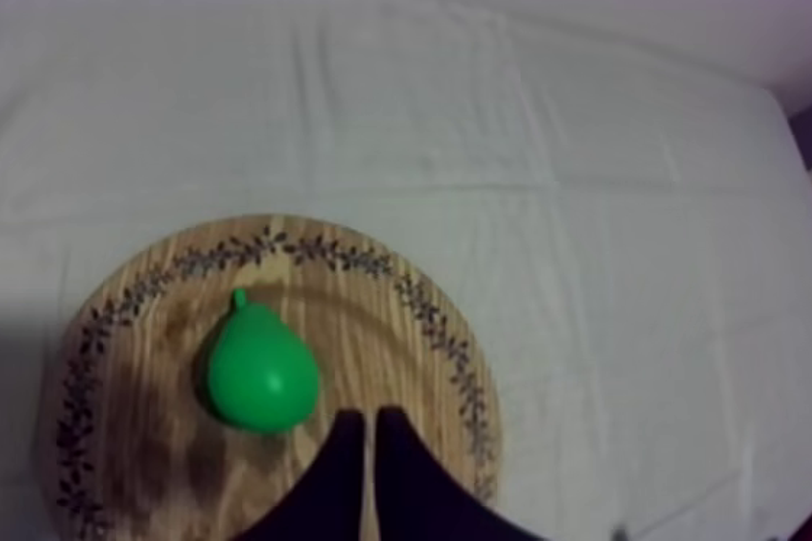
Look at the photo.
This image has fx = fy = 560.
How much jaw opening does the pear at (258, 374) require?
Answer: 0.073 m.
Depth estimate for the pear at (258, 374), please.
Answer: 0.328 m.
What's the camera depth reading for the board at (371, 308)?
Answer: 0.404 m.
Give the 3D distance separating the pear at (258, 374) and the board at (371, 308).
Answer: 0.109 m.
